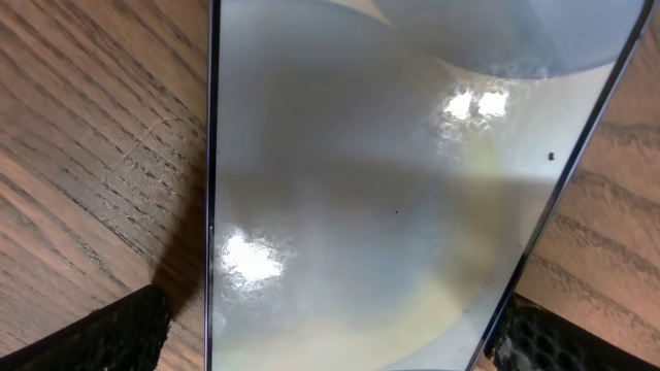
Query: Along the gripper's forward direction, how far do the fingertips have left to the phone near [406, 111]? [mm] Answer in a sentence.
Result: The fingertips would come level with the phone near [406, 111] after a forward move of 6 millimetres.
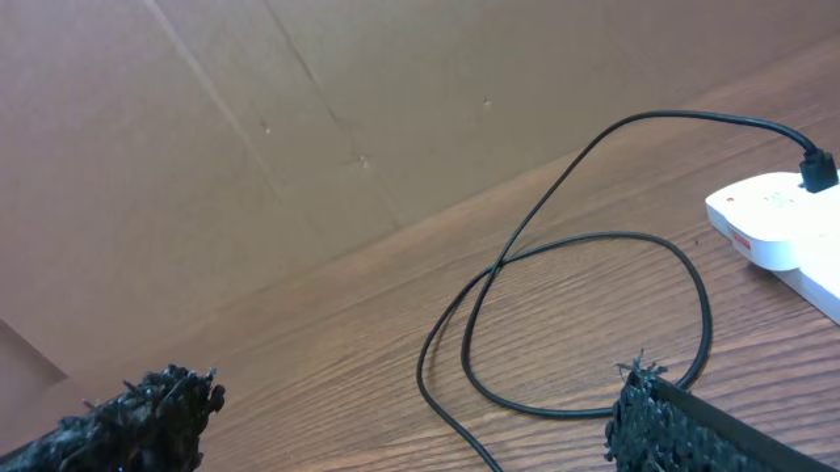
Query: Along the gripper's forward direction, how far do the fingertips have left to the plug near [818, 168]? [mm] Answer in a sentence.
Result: The fingertips would come level with the plug near [818, 168] after a forward move of 161 millimetres.
